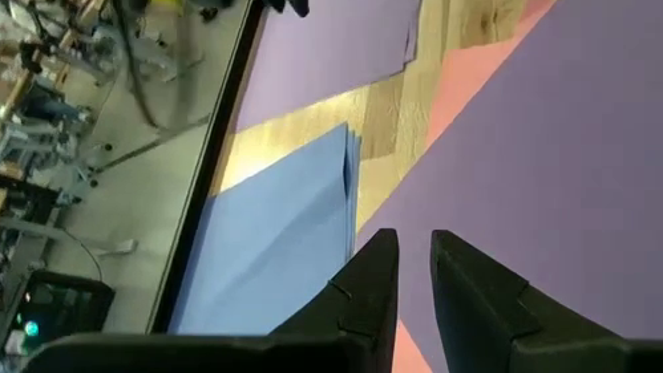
Check which of the point at <118, 360> and the point at <461, 76> is farther from the camera. The point at <461, 76>.
The point at <607, 274>: less than 510 mm from camera? Return a boolean. True
Depth of the point at <416, 351> from the viewer? Around 288 mm.
How far from the camera would you say the point at <334, 69> is? Around 491 mm.
Determine whether the point at <40, 305> is positioned at a distance of less than 2000 mm from the camera. Return a boolean. False
If I'm looking through this camera, how far away is the point at <125, 267>? Around 3183 mm.
Kindly provide the distance between the point at <118, 360> and the point at <125, 267>. Around 3499 mm.
